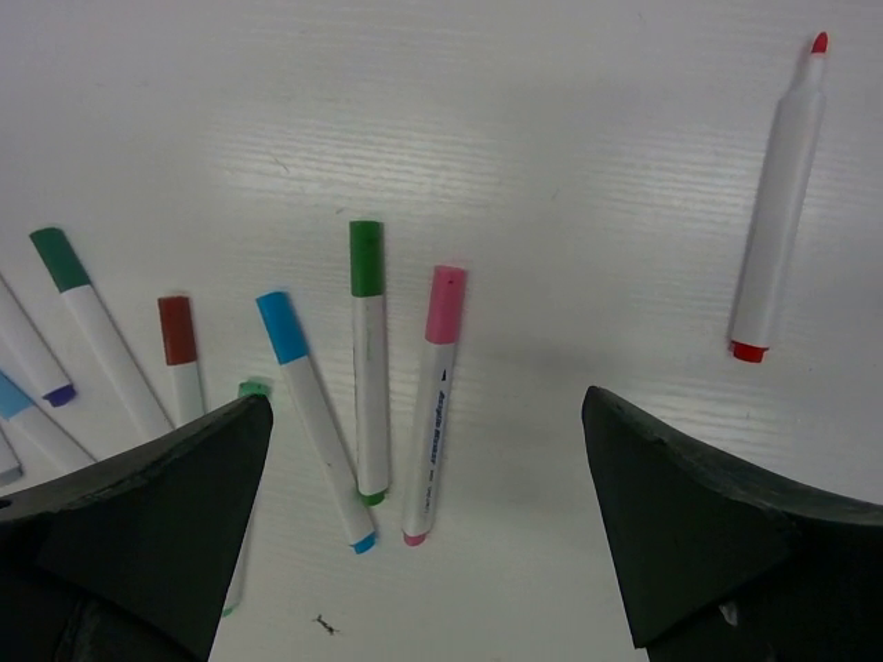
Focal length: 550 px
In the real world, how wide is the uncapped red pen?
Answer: about 1.6 centimeters
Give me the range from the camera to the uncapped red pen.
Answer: about 19.7 centimeters
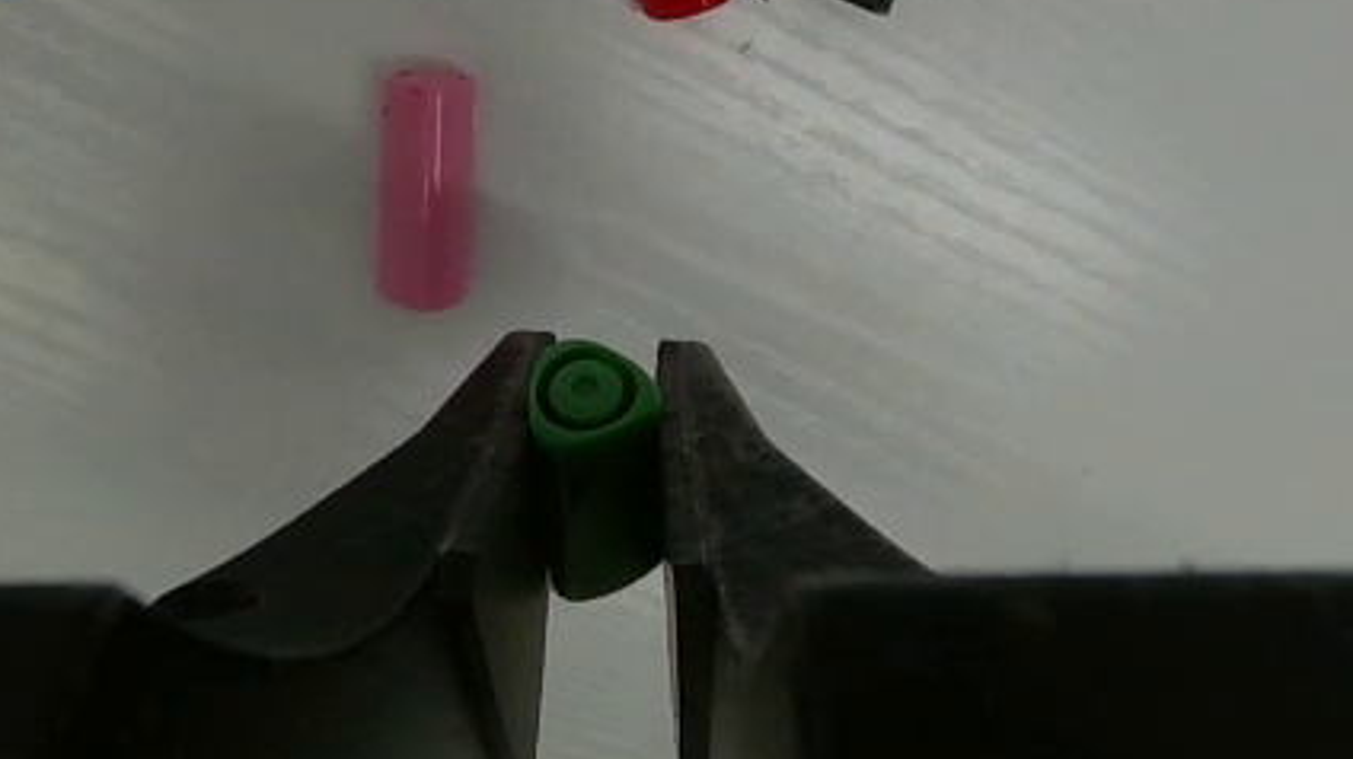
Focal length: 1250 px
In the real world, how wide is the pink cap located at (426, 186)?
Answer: about 1.2 centimeters
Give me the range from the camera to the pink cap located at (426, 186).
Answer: about 16.3 centimeters
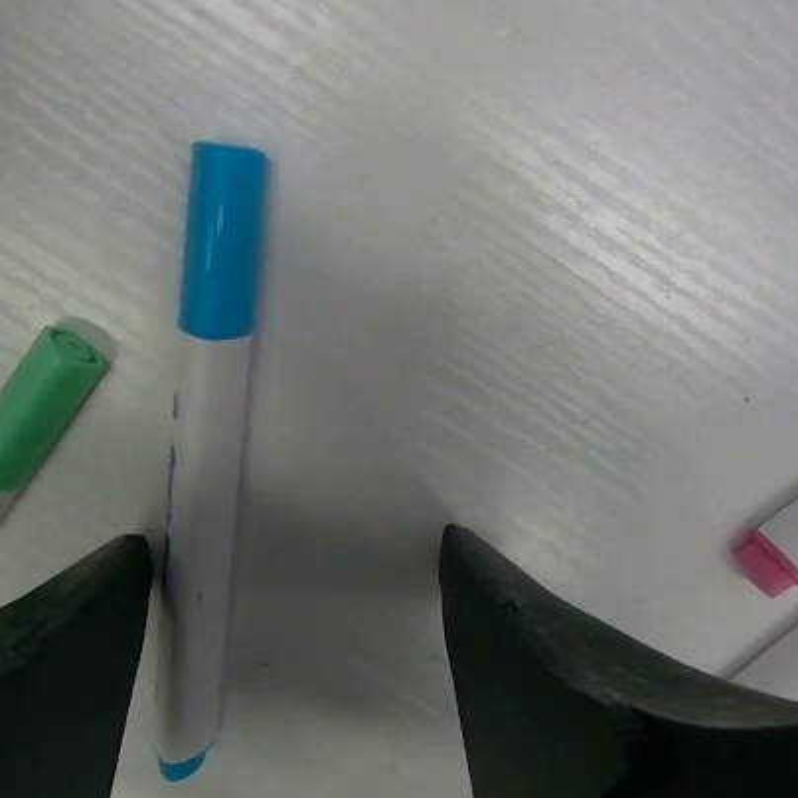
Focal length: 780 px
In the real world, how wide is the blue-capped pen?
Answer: about 1.3 centimeters
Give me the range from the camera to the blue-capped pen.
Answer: about 13.7 centimeters
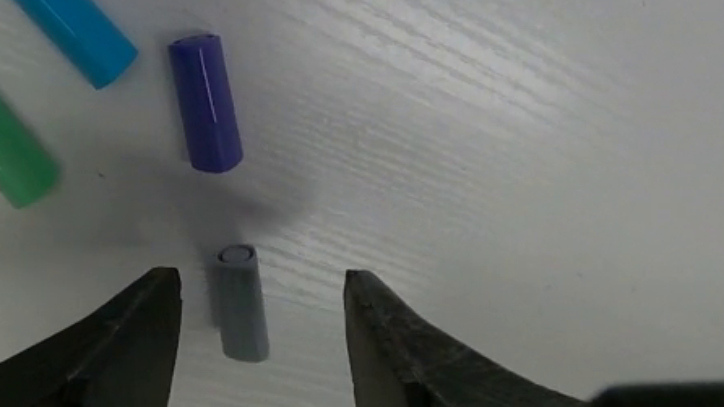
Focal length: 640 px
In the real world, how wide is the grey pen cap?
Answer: about 1.3 centimeters
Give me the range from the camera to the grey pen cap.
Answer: about 16.7 centimeters
